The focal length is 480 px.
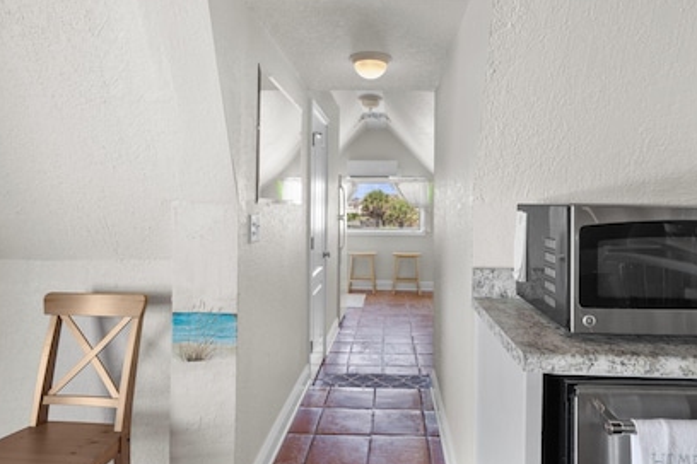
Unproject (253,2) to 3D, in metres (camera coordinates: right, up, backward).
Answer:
(-0.36, 0.89, -1.83)

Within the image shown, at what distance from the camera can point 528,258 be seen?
152cm

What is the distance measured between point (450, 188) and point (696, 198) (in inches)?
40.1

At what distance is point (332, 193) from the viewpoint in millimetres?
4467

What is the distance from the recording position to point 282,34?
2.21m

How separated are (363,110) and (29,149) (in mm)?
4470

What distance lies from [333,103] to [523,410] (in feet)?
12.2

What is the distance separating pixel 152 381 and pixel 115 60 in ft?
4.31

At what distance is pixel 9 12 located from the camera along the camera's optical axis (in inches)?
60.9

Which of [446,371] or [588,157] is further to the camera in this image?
[446,371]

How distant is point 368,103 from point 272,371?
2.81 metres

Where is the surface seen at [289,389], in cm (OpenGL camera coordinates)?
(-34, -92, -296)

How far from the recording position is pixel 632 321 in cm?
120

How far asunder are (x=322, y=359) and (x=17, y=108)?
2725mm

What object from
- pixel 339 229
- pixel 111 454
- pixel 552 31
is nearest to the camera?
pixel 552 31

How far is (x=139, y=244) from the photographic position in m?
2.07

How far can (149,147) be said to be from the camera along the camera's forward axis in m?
1.81

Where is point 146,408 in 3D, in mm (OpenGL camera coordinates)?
(-848, -737, -2169)

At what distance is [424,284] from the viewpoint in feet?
24.5

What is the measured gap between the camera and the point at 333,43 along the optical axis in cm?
228

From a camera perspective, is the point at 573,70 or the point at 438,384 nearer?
the point at 573,70

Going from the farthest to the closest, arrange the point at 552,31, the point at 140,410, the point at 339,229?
the point at 339,229 → the point at 140,410 → the point at 552,31

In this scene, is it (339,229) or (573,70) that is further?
(339,229)
